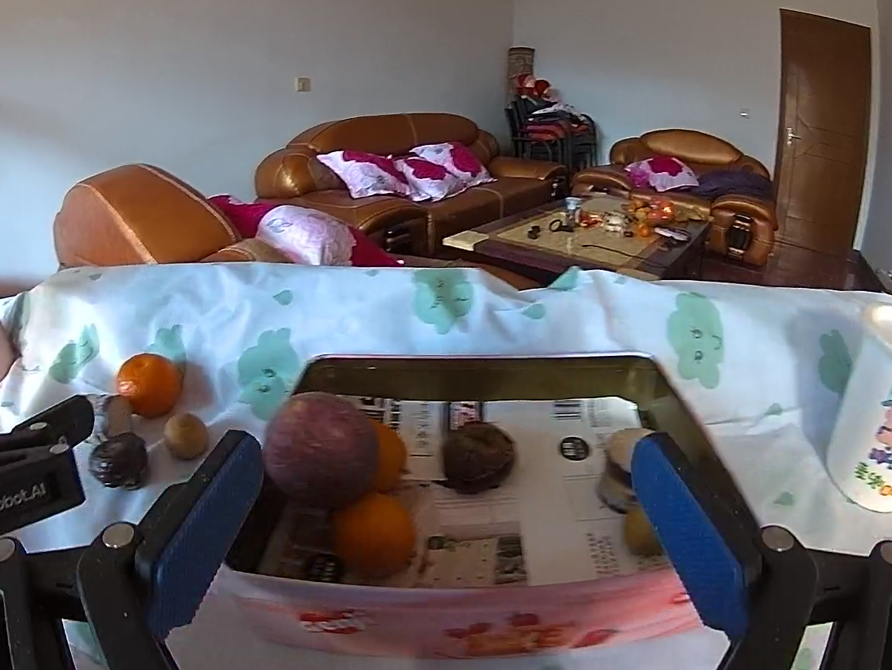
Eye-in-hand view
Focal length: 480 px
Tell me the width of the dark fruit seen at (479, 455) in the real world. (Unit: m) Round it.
It's about 0.04 metres across.
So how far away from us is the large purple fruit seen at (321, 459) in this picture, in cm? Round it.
That's 17 centimetres.
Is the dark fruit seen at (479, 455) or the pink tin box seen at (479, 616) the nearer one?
The pink tin box is closer to the camera.
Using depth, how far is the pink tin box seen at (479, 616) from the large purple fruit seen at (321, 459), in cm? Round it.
About 8 centimetres, straight-line.
